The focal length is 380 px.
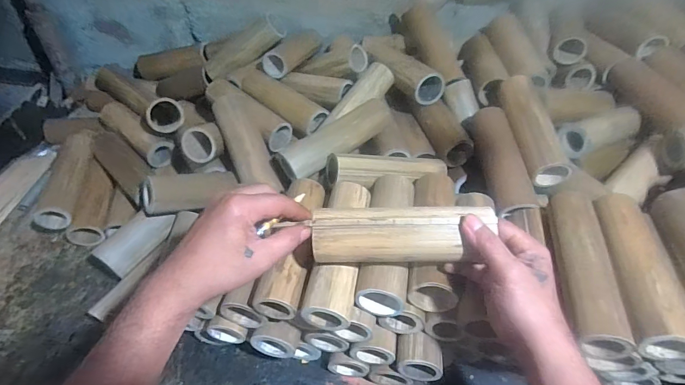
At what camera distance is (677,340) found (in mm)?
339

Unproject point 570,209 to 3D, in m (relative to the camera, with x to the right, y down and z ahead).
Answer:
(0.260, 0.019, 0.427)

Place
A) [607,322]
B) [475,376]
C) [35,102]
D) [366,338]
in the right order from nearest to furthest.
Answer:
1. [607,322]
2. [366,338]
3. [475,376]
4. [35,102]

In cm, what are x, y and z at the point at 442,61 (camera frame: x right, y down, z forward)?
(17.3, -22.6, 64.6)

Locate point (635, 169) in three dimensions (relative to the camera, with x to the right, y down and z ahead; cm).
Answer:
(41.5, -3.2, 53.1)

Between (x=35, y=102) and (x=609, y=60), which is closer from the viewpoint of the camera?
(x=609, y=60)

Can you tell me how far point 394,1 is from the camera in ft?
2.524

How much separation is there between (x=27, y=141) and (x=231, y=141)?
0.480m

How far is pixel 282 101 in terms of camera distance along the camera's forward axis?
26.47 inches

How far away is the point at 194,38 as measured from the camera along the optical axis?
0.838 metres

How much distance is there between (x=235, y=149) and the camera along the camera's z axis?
1.928 ft

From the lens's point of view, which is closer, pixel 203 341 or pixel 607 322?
pixel 607 322

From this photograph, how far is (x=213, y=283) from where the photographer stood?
0.976 ft

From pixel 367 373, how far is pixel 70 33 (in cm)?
90.2

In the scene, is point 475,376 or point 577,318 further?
point 475,376

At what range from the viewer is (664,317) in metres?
0.345

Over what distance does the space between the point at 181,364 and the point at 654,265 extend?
1.858ft

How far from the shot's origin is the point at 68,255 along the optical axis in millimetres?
614

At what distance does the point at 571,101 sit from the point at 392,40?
348 millimetres

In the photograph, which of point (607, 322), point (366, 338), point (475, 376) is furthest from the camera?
point (475, 376)

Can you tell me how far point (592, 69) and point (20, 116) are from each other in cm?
107.3

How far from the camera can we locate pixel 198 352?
51.0 centimetres

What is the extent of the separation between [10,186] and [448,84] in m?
0.793
